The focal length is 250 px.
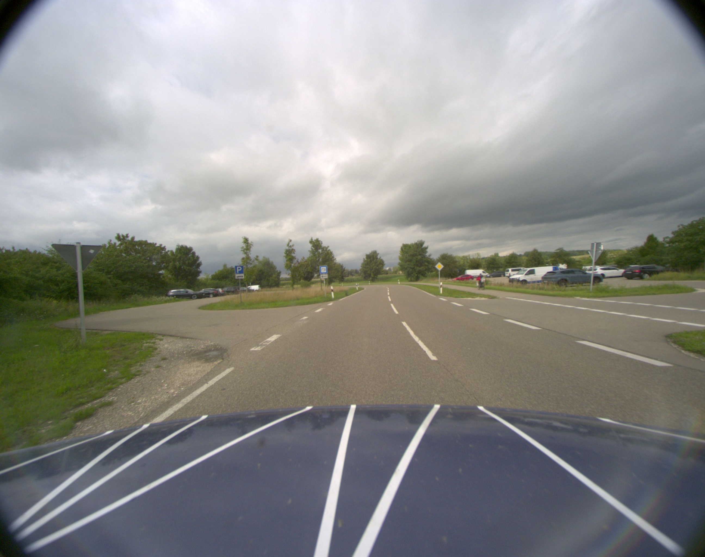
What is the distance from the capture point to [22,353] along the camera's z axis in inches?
276

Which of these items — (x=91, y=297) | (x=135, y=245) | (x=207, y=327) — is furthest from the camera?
(x=135, y=245)

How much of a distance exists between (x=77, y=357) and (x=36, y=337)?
6349 millimetres

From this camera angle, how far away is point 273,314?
12.8 m

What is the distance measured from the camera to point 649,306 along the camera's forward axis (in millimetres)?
10837

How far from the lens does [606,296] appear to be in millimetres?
14557

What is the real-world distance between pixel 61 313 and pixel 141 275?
22.4m

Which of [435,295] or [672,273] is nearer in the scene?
[435,295]

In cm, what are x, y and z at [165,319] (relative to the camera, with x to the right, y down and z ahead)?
(-1005, 203, 1321)

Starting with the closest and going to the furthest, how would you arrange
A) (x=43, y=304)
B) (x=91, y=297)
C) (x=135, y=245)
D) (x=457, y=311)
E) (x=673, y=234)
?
(x=457, y=311) < (x=43, y=304) < (x=91, y=297) < (x=673, y=234) < (x=135, y=245)

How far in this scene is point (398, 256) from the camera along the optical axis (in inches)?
2807

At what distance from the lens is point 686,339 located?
5771 mm

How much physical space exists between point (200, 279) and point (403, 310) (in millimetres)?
63334

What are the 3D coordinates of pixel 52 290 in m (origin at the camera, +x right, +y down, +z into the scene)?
(-23.86, 0.76, 19.60)

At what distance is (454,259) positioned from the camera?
74.8 metres

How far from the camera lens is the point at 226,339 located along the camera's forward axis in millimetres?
7208

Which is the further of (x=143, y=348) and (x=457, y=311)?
(x=457, y=311)

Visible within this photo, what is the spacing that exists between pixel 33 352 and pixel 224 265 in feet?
238

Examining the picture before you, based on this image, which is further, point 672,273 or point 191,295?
point 191,295

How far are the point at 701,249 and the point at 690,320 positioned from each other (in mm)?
23680

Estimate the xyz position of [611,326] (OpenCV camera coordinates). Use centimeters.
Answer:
(806, 140, 773)

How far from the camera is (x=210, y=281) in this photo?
65.2 metres

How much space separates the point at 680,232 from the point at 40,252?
56031 mm
